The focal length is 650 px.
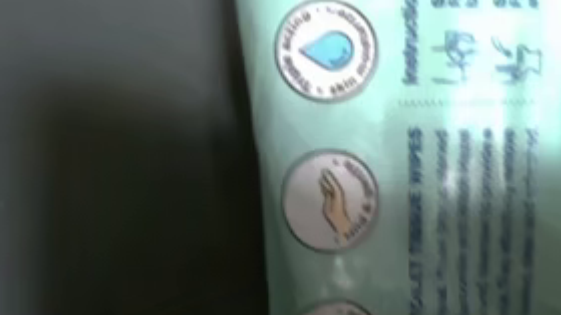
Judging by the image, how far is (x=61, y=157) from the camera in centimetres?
9.7

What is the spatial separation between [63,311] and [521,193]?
0.222 feet

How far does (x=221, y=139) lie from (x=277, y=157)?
23 mm

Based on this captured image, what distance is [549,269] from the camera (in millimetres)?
78

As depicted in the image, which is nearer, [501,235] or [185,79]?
[501,235]

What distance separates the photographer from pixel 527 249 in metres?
0.077

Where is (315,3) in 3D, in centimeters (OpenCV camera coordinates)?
(0.4, -1.8, 7.4)

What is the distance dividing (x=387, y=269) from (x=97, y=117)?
47mm

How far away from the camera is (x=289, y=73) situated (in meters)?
0.076

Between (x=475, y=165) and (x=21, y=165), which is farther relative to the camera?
(x=21, y=165)

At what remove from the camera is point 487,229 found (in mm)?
77

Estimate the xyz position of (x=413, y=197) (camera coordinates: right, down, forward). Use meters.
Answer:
(0.016, 0.005, 0.076)

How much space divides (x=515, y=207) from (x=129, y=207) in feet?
0.181

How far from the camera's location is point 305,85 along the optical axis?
7.5cm

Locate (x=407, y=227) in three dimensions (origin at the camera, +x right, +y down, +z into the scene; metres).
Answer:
(0.015, 0.008, 0.077)

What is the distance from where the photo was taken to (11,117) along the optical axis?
3.78 inches

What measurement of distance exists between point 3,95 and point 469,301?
68mm

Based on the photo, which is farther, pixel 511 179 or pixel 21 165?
pixel 21 165

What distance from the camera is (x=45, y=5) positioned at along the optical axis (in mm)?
94

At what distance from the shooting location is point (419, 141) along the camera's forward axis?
0.247 ft
